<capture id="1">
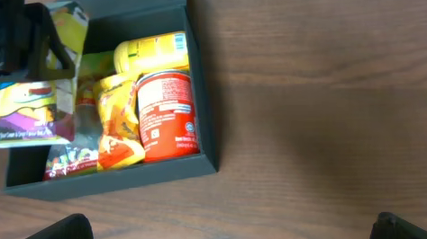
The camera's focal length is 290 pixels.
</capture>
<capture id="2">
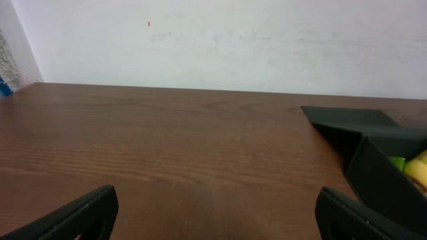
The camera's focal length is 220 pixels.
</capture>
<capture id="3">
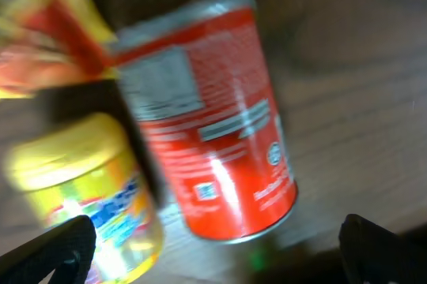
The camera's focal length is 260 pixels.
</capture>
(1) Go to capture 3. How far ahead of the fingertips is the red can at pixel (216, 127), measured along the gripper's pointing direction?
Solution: 2.3 cm
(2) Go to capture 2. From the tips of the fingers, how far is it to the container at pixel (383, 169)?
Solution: 26.4 cm
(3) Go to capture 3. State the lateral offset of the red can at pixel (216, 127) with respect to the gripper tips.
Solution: 0.1 cm right
